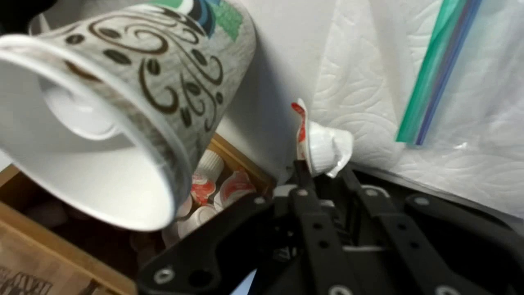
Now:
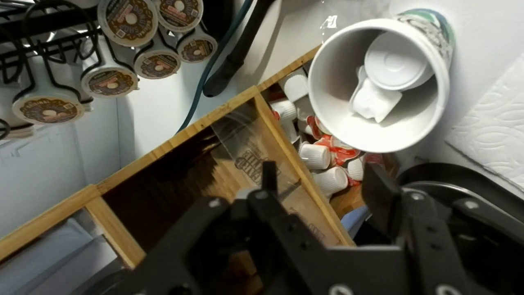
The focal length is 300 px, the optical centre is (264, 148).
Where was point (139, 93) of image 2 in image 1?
out of view
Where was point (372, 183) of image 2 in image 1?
on the gripper
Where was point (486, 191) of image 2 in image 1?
hidden
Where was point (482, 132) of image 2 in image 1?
[336, 125]
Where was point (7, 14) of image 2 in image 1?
out of view
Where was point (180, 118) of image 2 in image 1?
hidden
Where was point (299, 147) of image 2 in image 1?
hidden
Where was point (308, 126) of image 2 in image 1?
hidden
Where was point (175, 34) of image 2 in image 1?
out of view
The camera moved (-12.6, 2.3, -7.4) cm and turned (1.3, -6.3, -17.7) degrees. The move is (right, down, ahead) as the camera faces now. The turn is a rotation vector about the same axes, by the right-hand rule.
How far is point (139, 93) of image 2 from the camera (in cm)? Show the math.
Same point in image 1: out of view, so can't triangulate
Depth ≈ 63.7 cm
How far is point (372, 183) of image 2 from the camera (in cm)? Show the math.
Same point in image 1: it moves with the camera, so can't triangulate
Depth ≈ 15.2 cm
